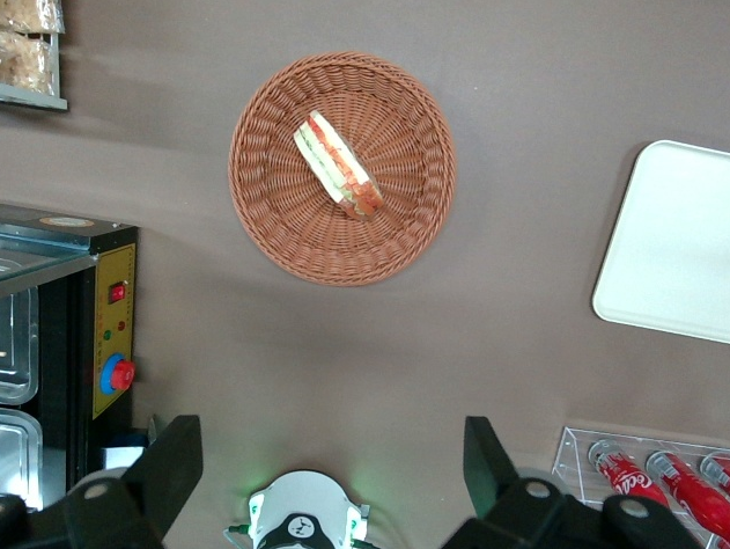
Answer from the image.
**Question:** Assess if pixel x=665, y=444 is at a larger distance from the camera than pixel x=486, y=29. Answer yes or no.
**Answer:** yes

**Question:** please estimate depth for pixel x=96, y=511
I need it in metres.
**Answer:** approximately 0.097 m

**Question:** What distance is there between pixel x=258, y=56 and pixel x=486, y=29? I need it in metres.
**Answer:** approximately 0.303 m

